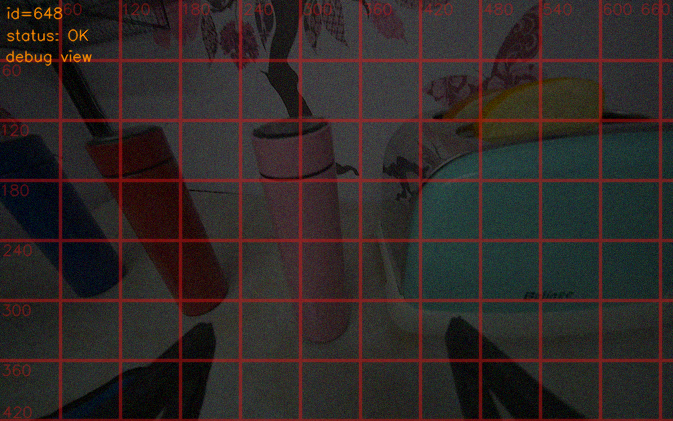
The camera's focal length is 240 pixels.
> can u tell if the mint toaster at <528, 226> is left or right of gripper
right
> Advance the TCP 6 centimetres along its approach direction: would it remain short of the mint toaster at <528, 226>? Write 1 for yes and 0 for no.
1
